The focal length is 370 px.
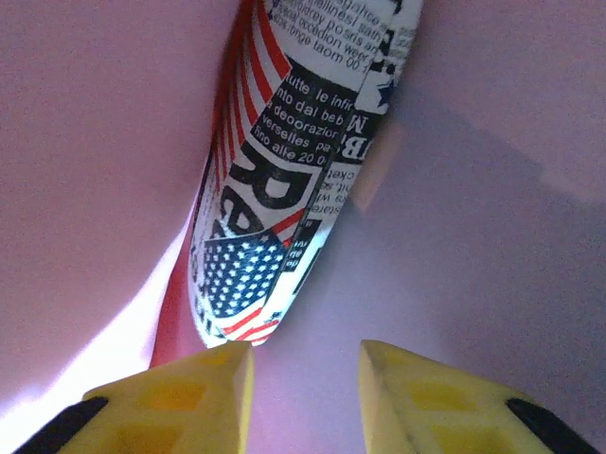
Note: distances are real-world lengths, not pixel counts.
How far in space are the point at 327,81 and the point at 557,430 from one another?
72mm

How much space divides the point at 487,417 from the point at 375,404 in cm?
2.0

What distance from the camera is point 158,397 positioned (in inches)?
2.73

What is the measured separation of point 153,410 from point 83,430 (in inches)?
0.40

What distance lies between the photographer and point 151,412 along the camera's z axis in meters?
0.061

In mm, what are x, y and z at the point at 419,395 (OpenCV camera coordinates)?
(23, 32, 71)

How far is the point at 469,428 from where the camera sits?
0.058 meters

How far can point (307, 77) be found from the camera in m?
0.076

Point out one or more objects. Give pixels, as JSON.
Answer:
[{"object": "printed roll", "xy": [284, 189]}]

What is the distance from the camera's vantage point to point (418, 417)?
5.9 cm

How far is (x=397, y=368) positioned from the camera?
0.242 ft

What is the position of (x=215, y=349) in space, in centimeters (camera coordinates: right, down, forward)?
(-2.0, 2.8, 8.5)

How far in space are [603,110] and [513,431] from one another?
5.3cm

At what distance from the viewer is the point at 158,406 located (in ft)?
0.226

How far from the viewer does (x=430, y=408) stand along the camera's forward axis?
7.4 cm
